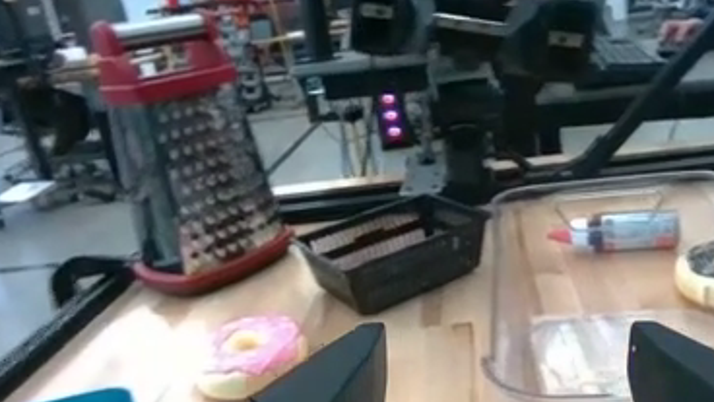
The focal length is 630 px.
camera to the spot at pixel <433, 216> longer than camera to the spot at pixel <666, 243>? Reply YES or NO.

YES

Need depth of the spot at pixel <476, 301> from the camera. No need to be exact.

520 millimetres

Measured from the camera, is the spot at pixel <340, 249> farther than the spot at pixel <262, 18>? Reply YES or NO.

NO

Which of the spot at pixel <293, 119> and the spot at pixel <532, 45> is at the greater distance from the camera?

The spot at pixel <293, 119>

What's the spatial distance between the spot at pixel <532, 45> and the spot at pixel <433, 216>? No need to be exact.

225 millimetres

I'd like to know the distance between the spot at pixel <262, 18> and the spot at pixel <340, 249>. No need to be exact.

4799 millimetres

